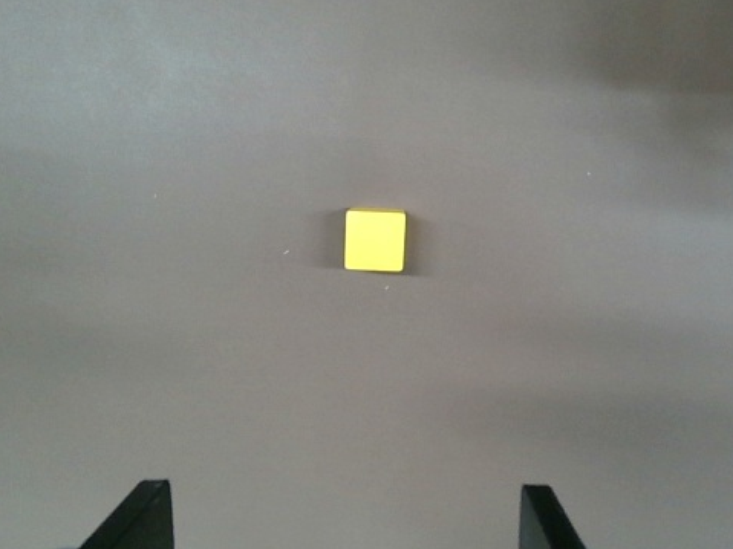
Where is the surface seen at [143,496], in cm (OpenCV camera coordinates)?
(-5.2, 5.2, 13.9)

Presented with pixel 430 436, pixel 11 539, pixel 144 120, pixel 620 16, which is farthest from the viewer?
pixel 11 539

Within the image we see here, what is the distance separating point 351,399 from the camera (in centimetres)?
58.3

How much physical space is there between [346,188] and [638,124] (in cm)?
26.9

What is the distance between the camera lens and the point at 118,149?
0.554 meters

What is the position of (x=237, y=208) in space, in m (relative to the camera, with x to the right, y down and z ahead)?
(-0.119, -0.061, 0.556)

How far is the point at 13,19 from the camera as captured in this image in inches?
21.23

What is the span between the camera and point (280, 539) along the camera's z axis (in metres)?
0.616

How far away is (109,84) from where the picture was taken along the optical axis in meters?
0.544

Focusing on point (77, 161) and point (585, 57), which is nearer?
point (585, 57)

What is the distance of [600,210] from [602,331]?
4.54 inches

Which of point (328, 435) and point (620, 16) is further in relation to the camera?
point (328, 435)

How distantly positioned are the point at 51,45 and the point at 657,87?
1.776ft

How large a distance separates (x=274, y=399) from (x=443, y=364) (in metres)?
0.170

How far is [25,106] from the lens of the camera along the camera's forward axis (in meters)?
0.553

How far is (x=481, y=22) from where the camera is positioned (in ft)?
1.685

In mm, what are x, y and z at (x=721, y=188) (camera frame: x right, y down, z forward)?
(324, -78, 524)

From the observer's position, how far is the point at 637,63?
0.511 meters

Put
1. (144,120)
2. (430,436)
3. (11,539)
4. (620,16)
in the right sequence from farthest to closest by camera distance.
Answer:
(11,539)
(430,436)
(144,120)
(620,16)

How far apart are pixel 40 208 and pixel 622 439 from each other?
0.604m

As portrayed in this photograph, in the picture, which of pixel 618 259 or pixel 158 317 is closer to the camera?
pixel 618 259

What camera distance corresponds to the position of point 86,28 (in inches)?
21.12

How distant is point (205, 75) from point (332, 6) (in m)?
0.128
